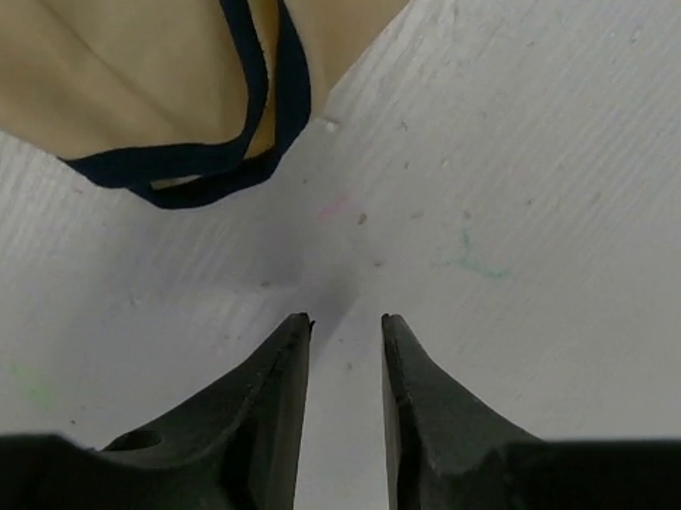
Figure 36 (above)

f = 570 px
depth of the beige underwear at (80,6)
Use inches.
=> Roughly 4.9 inches.
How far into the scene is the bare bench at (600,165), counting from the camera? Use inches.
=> Roughly 6.6 inches.
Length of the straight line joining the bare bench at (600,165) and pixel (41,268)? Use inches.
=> Roughly 6.3 inches.
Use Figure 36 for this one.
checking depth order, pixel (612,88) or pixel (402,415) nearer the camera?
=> Pixel (402,415).
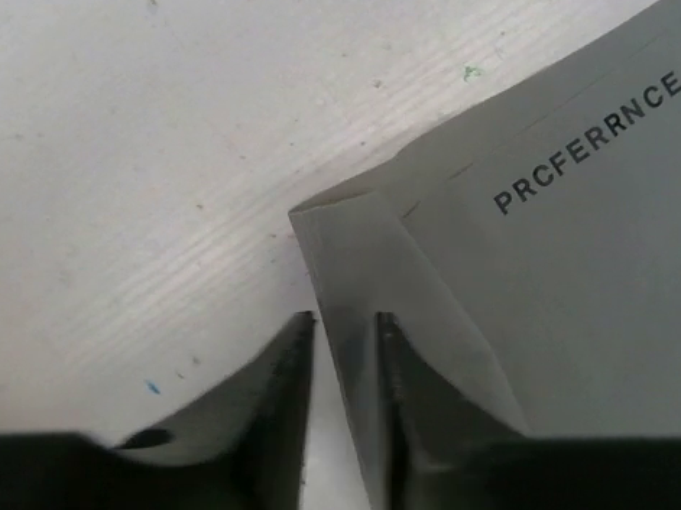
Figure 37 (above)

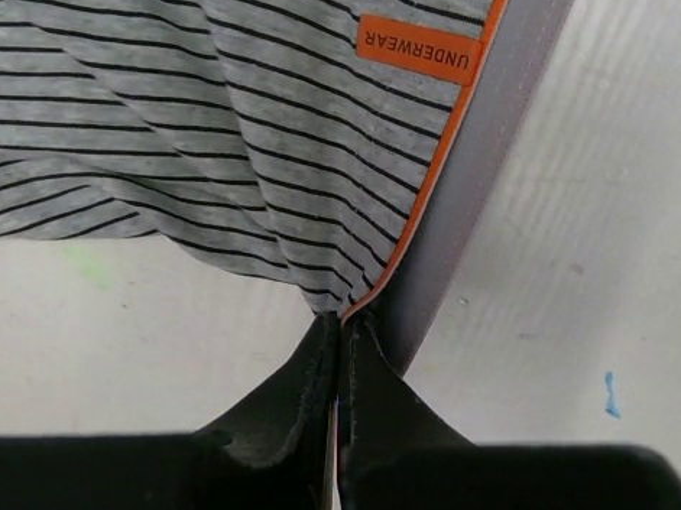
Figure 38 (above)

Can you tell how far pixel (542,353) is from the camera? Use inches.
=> Roughly 6.3 inches.
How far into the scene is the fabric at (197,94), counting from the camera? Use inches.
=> Roughly 5.8 inches.
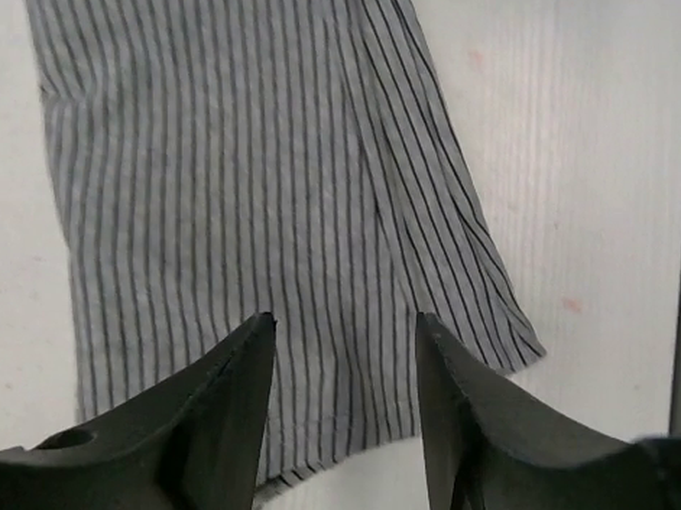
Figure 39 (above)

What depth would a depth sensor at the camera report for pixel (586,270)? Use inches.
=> Roughly 9.6 inches.
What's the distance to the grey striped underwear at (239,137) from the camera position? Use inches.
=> Roughly 9.8 inches.
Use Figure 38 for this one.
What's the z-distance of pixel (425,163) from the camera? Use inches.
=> Roughly 5.7 inches.
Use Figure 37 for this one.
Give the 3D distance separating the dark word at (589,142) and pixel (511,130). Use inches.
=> Roughly 1.1 inches.
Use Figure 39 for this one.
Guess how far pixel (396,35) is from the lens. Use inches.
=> Roughly 9.7 inches.
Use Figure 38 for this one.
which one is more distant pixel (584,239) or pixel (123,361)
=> Pixel (123,361).
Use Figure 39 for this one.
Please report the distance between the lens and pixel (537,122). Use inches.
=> Roughly 9.6 inches.
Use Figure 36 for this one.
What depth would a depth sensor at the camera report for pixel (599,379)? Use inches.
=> Roughly 8.0 inches.
